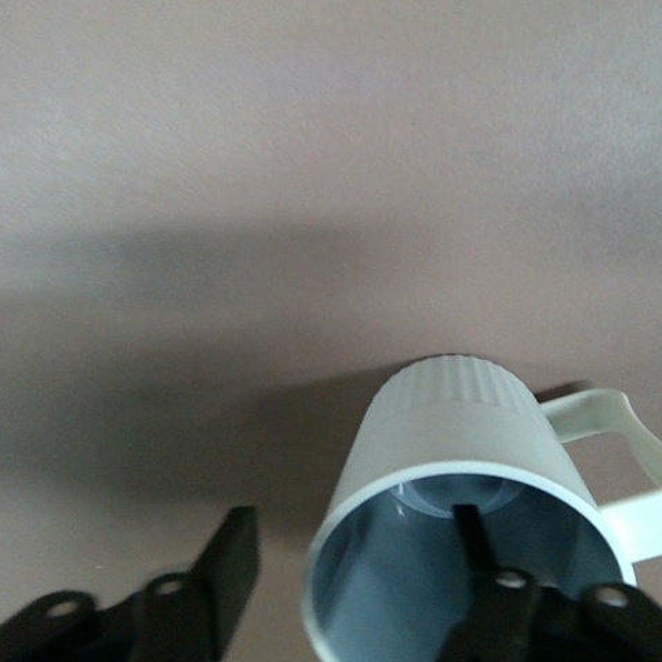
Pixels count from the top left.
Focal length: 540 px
Q1. Robot, how far up or down in your own frame do you need to shift to line up with the beige cup at 457,442, in centimetres?
A1. 3.3 up

Q2. What's the lateral misalignment of the beige cup at 457,442 relative to the jaws, in centimetres?
A2. 2.8 right

